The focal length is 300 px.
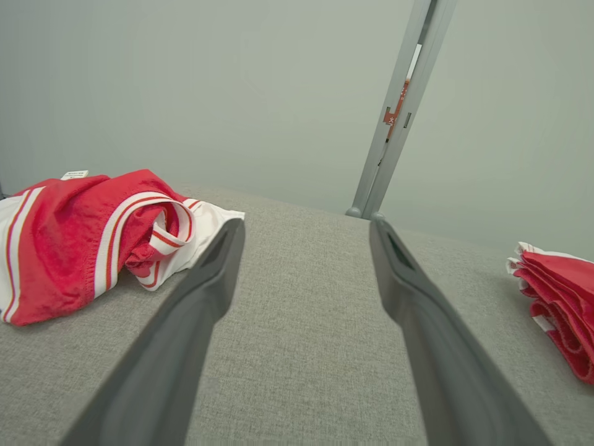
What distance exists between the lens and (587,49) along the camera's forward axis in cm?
58.3

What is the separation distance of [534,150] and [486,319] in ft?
1.961

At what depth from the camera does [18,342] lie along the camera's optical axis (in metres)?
0.206

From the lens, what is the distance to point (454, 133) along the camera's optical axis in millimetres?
687

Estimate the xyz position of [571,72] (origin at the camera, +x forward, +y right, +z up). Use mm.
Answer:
(607, 584, 319)

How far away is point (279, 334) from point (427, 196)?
646 millimetres

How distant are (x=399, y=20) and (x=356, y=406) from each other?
0.671 metres

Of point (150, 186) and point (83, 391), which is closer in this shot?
point (83, 391)

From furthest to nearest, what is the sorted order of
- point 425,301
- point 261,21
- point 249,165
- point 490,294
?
point 249,165
point 261,21
point 490,294
point 425,301

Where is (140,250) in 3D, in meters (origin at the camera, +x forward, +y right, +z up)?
(0.241, -0.125, -0.022)

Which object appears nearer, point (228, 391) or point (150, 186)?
point (228, 391)

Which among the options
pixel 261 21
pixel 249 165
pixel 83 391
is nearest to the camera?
pixel 83 391

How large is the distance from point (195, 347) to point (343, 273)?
0.887 ft

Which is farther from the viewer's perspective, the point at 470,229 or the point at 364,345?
the point at 470,229

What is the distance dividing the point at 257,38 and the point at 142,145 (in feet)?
1.251

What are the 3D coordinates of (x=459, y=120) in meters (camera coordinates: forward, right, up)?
(0.671, 0.367, 0.232)

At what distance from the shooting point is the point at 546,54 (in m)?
0.593

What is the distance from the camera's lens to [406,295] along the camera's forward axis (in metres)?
0.078

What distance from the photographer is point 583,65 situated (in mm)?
598

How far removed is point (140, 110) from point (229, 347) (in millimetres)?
673

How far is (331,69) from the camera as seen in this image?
637 millimetres

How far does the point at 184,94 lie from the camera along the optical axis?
2.229ft

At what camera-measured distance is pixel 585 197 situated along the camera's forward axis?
0.744 m
